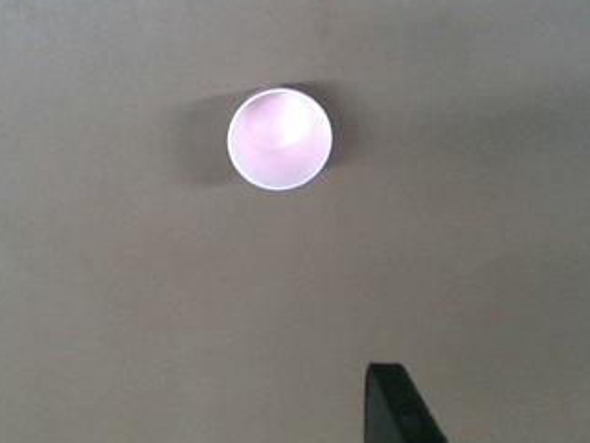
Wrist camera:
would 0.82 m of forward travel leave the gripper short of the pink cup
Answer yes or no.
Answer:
No.
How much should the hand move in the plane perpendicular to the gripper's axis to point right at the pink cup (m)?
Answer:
0.075 m right, then 0.024 m up.
